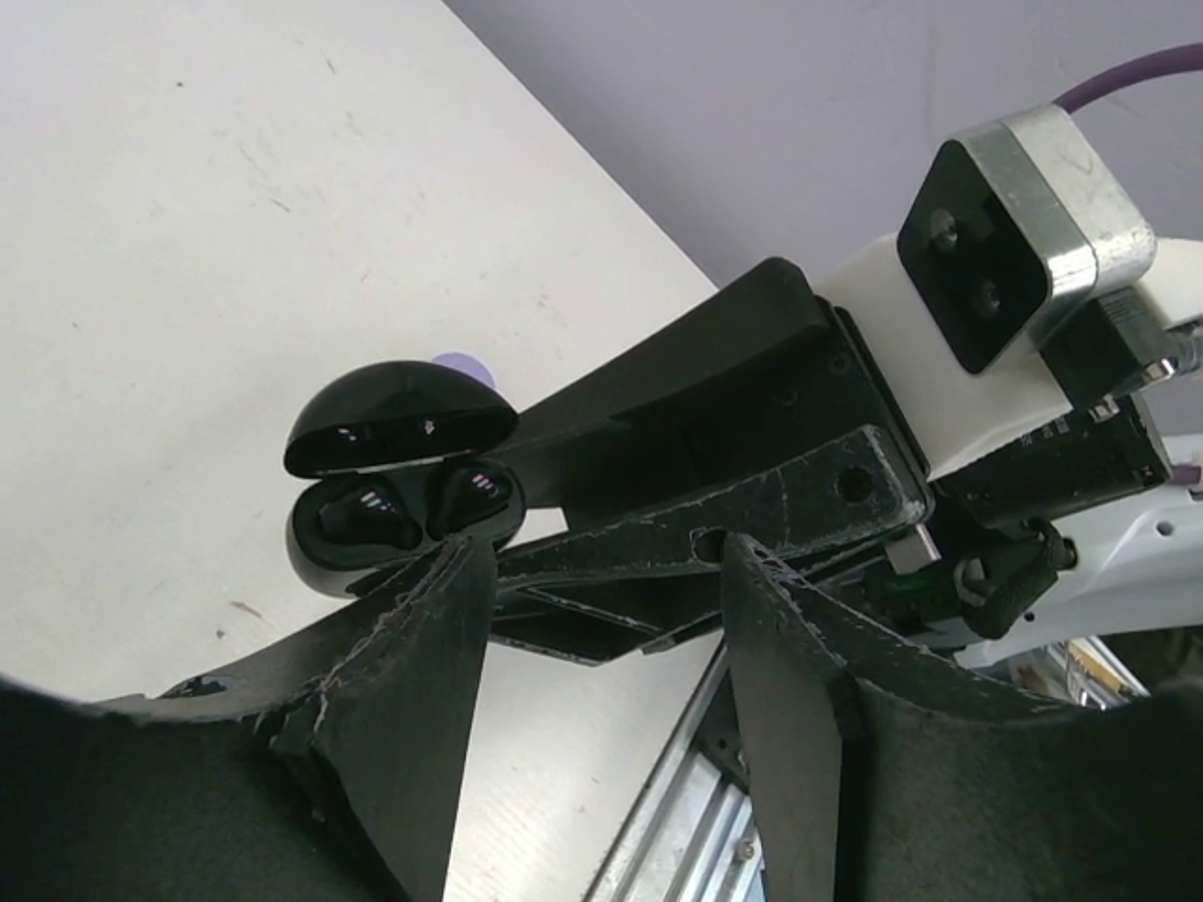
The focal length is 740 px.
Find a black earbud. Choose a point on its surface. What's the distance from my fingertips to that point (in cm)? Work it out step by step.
Where the fingertips would meet: at (602, 547), depth ≈ 14.9 cm
Black earbud: at (390, 440), depth ≈ 14.4 cm
Forward = object depth - fingertip depth = 14.4 - 14.9 = -0.5 cm
Right of the fingertips ≈ -4.1 cm
Down from the fingertips ≈ -2.1 cm
Distance = √(forward² + right² + down²) = √((-0.5)² + (-4.1)² + (-2.1)²) = 4.6 cm
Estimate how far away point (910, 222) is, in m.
0.172
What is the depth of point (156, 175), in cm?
43.7
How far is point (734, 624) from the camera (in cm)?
13.3
